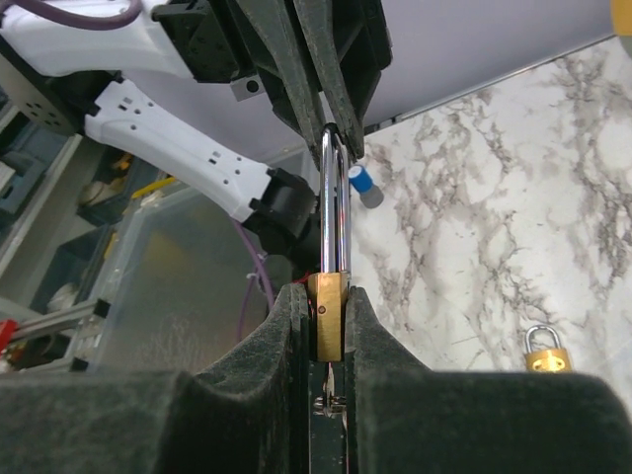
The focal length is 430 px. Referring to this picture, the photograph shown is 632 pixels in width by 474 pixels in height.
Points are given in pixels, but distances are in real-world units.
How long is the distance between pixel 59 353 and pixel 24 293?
1851 mm

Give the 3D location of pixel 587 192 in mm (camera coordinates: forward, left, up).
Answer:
(456, -303, 50)

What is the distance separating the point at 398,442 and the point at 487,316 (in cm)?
44.9

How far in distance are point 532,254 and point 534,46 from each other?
0.384 meters

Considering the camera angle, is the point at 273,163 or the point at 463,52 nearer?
the point at 463,52

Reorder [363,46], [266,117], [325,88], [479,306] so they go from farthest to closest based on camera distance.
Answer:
1. [266,117]
2. [479,306]
3. [363,46]
4. [325,88]

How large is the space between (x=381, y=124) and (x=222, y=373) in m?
0.721

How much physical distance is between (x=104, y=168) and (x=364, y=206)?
108.26 inches

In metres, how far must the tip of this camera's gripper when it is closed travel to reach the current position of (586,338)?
0.342

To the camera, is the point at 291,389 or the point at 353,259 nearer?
the point at 291,389

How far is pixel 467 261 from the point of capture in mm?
487

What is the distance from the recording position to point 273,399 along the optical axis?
69mm

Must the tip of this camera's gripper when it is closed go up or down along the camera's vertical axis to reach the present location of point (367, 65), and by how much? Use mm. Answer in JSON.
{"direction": "up", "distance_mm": 97}

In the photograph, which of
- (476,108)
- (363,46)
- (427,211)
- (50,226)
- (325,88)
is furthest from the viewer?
(50,226)

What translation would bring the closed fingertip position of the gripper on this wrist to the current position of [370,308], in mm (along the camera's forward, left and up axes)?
(-32, -9, 0)

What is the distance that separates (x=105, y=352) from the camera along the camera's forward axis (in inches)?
30.10

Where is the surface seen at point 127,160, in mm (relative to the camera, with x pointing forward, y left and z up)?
(2901, 1229, 502)

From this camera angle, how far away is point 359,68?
0.188 meters

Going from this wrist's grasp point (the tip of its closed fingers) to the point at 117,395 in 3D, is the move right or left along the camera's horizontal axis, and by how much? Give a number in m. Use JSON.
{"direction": "left", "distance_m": 0.021}

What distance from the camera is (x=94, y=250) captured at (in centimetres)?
249.6

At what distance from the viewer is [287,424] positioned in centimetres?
8.5

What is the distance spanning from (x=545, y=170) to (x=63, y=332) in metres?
0.891

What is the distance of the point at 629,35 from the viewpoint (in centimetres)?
42.3

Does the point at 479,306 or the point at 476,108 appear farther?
the point at 476,108

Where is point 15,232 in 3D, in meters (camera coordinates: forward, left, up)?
(1.934, 1.296, 0.019)

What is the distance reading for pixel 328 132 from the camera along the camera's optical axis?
13.8cm

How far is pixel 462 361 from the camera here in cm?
42.6
